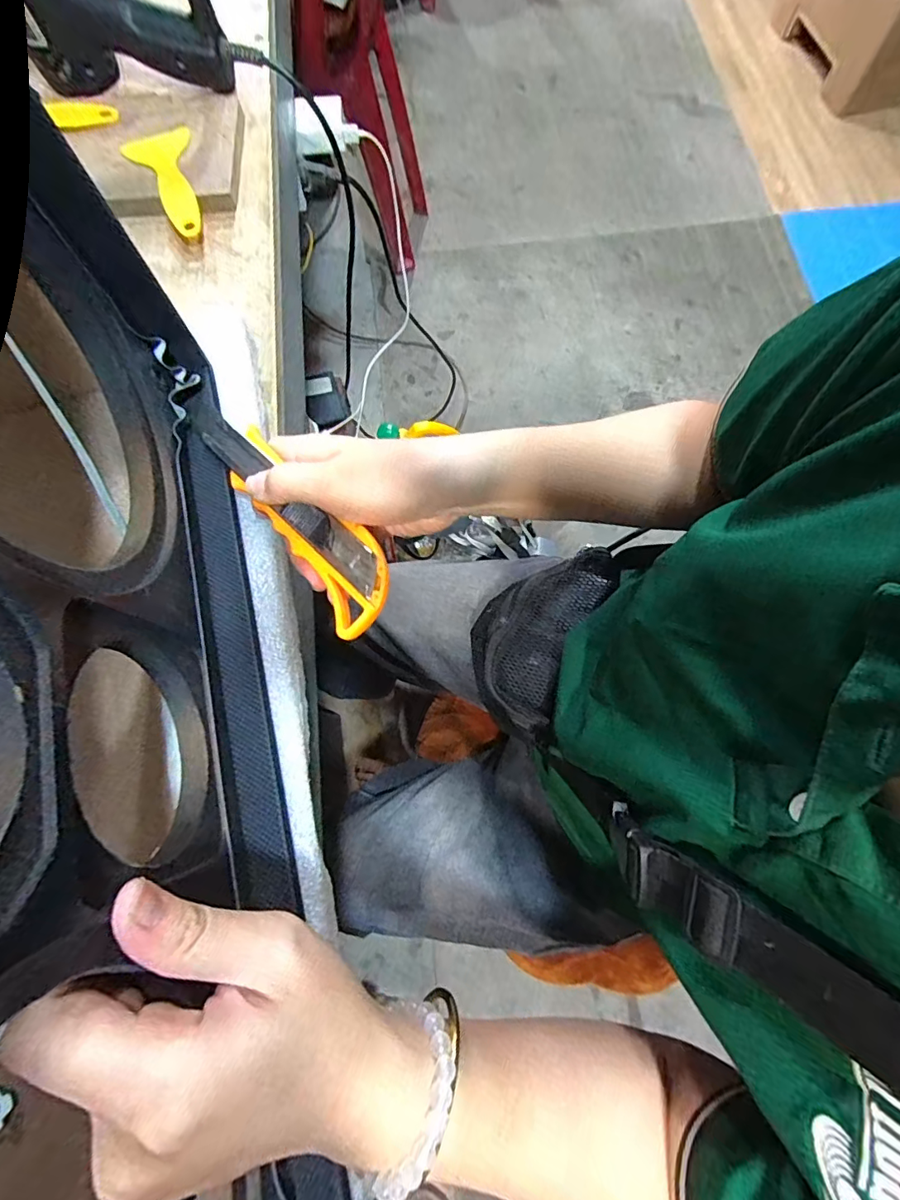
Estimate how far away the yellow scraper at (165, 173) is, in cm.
38.1
